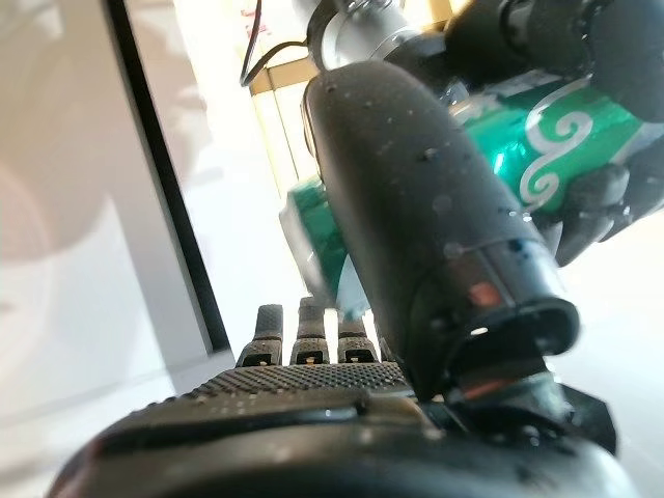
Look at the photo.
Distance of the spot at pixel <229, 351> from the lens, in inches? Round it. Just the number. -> 12
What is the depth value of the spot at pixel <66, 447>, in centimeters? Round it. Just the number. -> 33
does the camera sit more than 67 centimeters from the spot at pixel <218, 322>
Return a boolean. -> false
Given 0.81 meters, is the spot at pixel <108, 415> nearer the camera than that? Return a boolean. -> true
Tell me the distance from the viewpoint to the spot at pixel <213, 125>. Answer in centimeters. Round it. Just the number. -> 28
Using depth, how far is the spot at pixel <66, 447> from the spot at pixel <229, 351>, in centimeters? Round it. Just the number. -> 21
